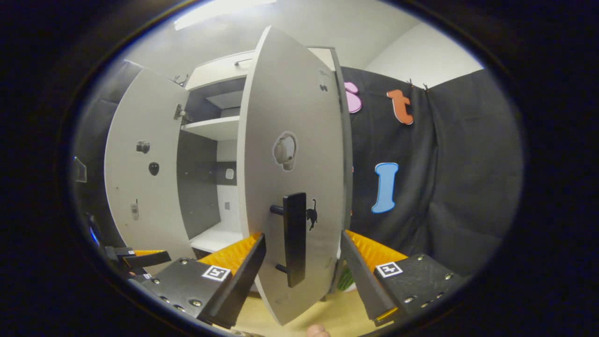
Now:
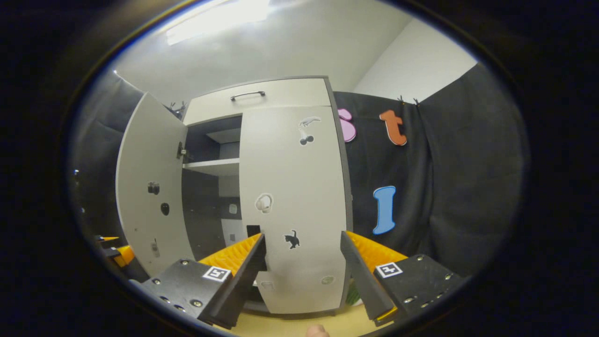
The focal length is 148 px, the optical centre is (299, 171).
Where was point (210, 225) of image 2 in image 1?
[204, 191]
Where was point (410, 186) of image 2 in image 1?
[412, 167]
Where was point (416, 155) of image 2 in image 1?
[421, 136]
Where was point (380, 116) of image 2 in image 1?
[387, 93]
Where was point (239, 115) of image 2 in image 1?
[243, 77]
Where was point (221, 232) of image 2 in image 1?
[215, 199]
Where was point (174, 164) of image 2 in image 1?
[172, 126]
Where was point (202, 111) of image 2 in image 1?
[205, 76]
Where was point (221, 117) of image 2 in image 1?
[224, 79]
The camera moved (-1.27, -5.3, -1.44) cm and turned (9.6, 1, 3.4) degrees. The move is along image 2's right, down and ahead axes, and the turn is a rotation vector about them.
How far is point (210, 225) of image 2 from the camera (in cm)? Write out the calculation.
Same point in image 1: (204, 191)
Lens distortion: too large to triangulate
Depth ≈ 46.0 cm
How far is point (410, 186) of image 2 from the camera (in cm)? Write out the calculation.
Same point in image 1: (412, 167)
Lens distortion: too large to triangulate
Depth ≈ 70.5 cm
